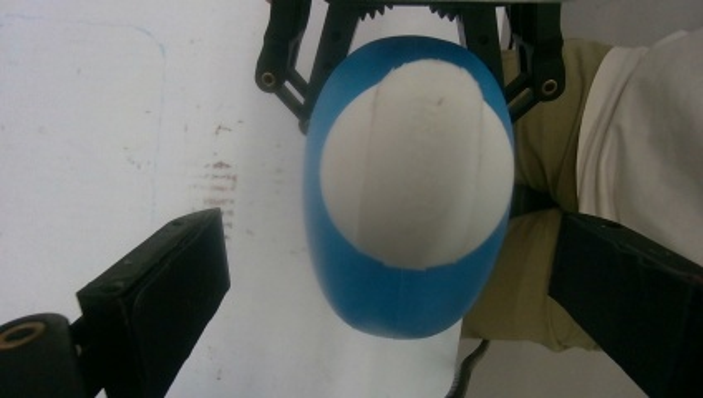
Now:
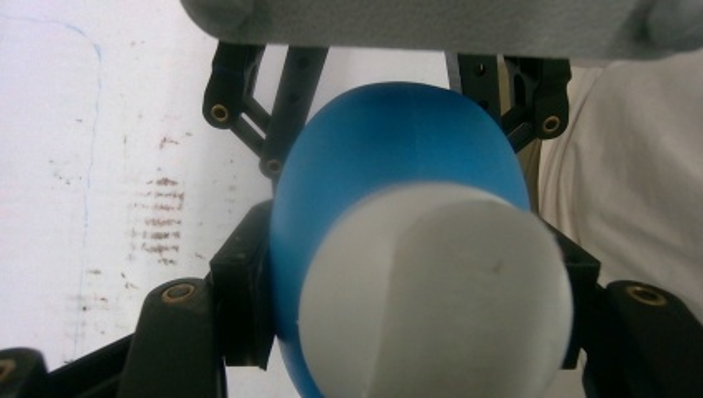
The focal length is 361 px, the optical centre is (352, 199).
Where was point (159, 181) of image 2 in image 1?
[215, 165]
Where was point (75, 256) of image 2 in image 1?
[145, 230]
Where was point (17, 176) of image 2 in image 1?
[99, 161]
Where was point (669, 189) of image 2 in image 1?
out of view
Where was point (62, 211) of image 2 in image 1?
[134, 191]
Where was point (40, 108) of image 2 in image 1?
[116, 102]
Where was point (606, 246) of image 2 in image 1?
[646, 229]
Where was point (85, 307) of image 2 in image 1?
hidden
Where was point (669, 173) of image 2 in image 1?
out of view
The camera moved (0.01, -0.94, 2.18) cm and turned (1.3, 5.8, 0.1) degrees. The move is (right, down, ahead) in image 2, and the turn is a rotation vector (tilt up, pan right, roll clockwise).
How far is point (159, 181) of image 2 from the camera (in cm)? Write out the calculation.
Match in image 1: (215, 165)
Lens distortion: small
Corrected for the turn = (215, 165) rotated by (-1.3, -5.8, -0.1) degrees = (172, 172)
Shift in x = 172 − 159 = 13 px
Pixels from centre = 172 − 352 = -180 px
Depth = (focal length × move right − pixels from centre × move ahead) ÷ shift = (361 × 0.01 − (-180) × 2.18) ÷ 13 = (3.61 − (-392.4)) ÷ 13 = 396.01 ÷ 13 = 30.5 cm
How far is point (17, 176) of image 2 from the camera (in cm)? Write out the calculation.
Match in image 1: (99, 161)
Lens distortion: small
Corrected for the turn = (99, 161) rotated by (-1.3, -5.8, -0.1) degrees = (41, 167)
Shift in x = 41 − 17 = 24 px
Pixels from centre = 41 − 352 = -311 px
Depth = (focal length × move right − pixels from centre × move ahead) ÷ shift = (361 × 0.01 − (-311) × 2.18) ÷ 24 = (3.61 − (-677.98)) ÷ 24 = 681.59 ÷ 24 = 28.4 cm
